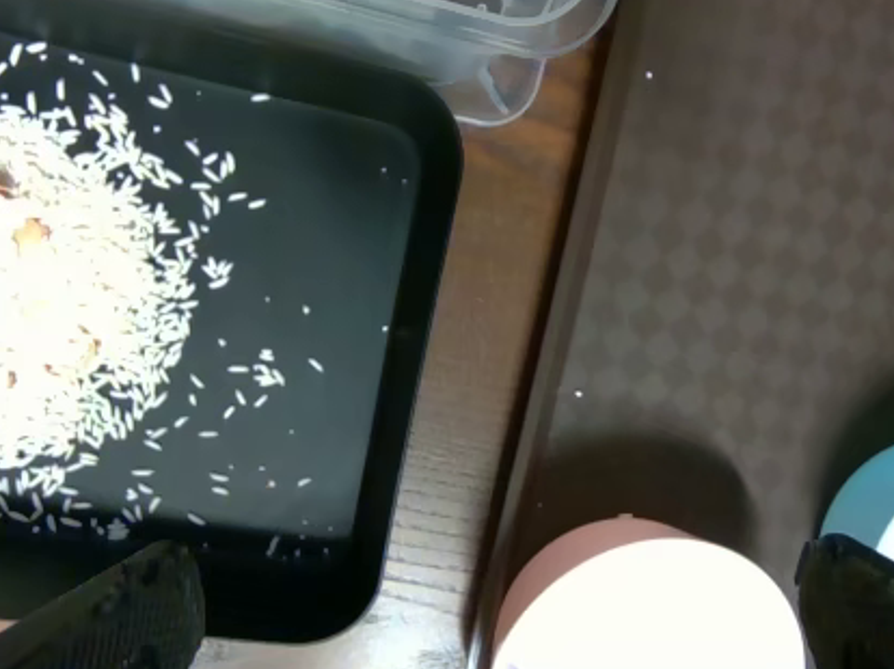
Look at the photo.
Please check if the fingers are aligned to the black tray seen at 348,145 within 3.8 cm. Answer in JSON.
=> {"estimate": false}
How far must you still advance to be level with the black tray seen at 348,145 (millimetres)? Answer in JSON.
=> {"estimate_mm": 181}
